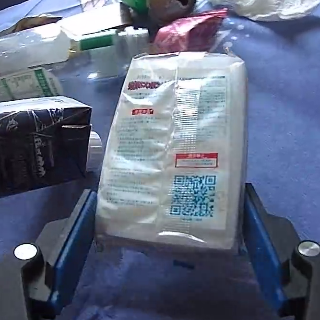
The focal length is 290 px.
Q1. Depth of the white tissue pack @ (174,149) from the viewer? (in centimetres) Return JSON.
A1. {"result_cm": 11.6}

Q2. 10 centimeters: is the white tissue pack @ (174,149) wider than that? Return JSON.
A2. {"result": false}

